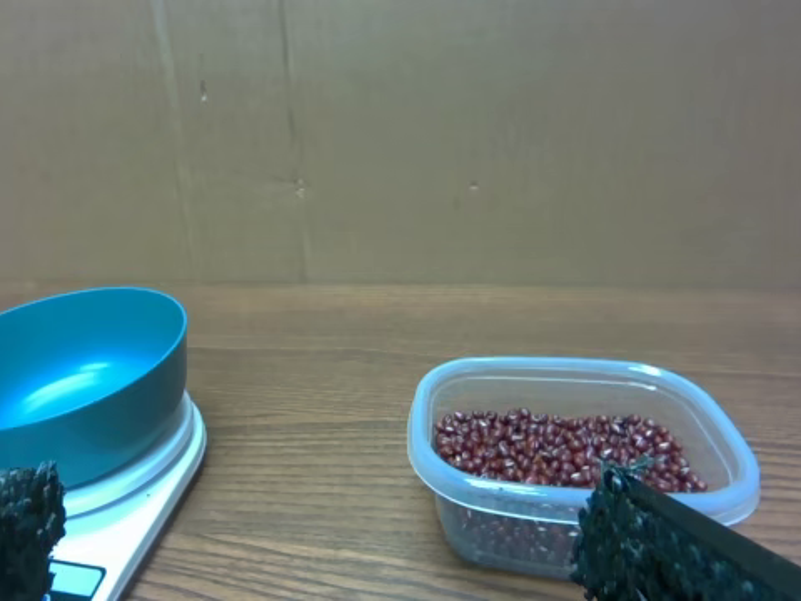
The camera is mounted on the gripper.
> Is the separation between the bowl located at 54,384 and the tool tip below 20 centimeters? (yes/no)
No.
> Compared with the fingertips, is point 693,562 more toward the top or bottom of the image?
Bottom.
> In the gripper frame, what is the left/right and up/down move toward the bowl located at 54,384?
Left 20.4 centimeters and down 15.2 centimeters.
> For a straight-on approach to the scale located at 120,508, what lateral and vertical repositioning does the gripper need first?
Left 12.2 centimeters and down 17.0 centimeters.
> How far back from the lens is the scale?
Approx. 31.3 centimeters.
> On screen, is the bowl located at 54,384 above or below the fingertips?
Above.
